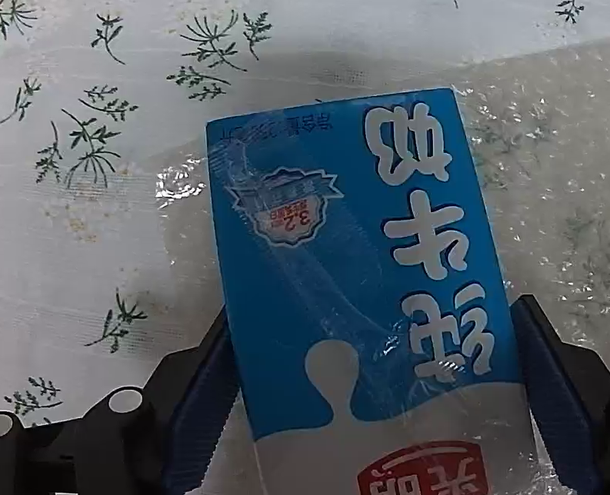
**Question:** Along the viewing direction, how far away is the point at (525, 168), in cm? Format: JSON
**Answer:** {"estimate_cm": 15.7}

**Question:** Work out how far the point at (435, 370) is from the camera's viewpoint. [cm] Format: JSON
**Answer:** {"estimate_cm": 10.0}

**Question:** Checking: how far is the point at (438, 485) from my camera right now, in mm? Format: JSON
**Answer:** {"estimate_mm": 96}

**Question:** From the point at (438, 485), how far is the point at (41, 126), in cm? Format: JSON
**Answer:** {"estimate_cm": 18.4}

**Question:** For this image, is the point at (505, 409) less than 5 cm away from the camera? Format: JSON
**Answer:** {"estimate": false}

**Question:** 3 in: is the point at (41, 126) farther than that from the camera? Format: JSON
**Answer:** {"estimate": true}

